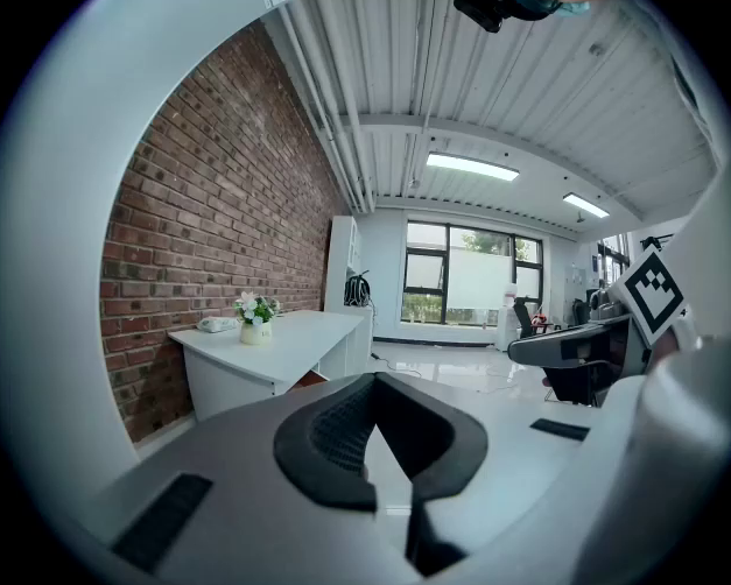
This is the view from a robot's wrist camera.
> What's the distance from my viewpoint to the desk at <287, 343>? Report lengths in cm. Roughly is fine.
approximately 67 cm
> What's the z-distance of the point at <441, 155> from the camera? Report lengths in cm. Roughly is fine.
approximately 160 cm
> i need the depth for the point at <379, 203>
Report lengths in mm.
approximately 3354 mm
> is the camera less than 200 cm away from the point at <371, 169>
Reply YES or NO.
NO
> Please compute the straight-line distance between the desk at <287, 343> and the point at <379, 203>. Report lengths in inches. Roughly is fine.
approximately 135 in
